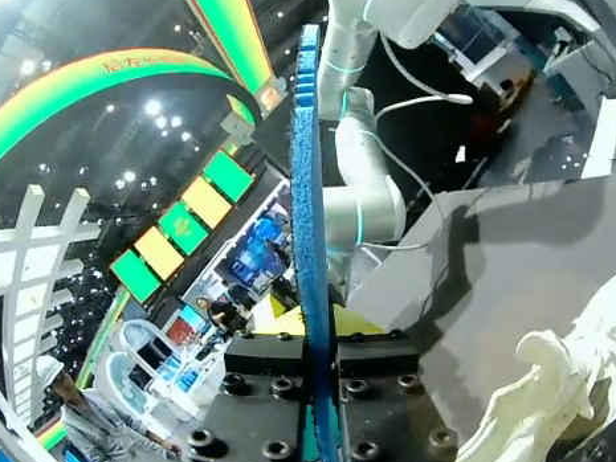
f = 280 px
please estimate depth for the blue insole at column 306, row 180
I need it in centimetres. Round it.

8

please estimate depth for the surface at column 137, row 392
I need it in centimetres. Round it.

476

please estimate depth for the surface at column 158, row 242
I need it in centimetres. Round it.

691

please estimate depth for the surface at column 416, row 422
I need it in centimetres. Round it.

6

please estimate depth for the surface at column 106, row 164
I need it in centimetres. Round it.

450

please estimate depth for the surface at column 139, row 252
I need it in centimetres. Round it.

673

